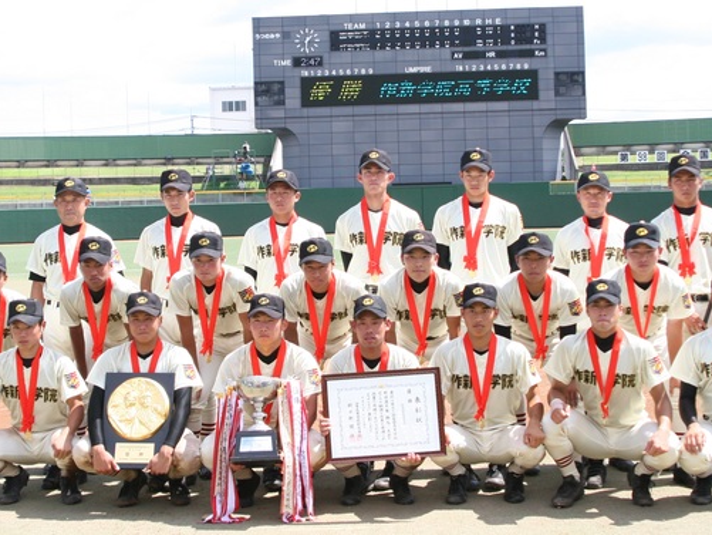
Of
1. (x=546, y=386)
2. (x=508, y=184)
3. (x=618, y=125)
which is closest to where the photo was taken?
(x=546, y=386)

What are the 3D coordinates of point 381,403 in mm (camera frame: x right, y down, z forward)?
(166, 884, 6258)

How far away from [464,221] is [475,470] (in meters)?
2.14

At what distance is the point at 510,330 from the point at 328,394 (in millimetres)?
1809

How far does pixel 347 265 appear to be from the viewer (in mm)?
8510

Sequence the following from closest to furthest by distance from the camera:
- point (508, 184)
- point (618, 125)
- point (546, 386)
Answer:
point (546, 386) → point (508, 184) → point (618, 125)

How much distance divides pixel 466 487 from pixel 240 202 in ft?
101

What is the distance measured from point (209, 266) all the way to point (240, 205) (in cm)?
2947

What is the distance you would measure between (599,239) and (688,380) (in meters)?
1.80

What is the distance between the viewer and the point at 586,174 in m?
7.81

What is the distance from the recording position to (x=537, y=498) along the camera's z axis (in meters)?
6.33

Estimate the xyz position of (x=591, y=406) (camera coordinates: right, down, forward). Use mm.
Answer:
(1615, 950, 6633)

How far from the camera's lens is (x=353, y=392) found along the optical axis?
20.7ft

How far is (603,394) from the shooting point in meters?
6.50

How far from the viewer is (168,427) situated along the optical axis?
251 inches

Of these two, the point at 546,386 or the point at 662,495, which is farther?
the point at 546,386

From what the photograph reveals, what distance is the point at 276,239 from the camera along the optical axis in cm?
826

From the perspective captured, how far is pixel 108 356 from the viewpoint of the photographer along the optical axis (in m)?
6.72

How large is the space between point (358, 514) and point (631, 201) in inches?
1244

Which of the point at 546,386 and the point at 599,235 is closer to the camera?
the point at 599,235

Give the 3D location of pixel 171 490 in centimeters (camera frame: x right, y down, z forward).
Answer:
(-124, 149, 641)

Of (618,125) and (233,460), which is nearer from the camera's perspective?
(233,460)

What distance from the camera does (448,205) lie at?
8389 mm
